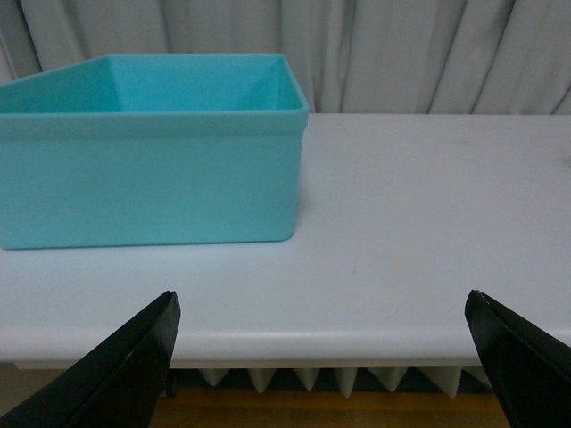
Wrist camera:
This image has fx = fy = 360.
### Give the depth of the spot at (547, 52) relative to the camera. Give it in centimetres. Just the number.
57.0

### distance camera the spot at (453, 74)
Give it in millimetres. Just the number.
593

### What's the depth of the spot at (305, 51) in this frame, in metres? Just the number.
0.569

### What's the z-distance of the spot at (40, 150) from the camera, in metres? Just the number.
0.253

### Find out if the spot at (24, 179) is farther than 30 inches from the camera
No

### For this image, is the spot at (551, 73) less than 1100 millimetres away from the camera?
Yes

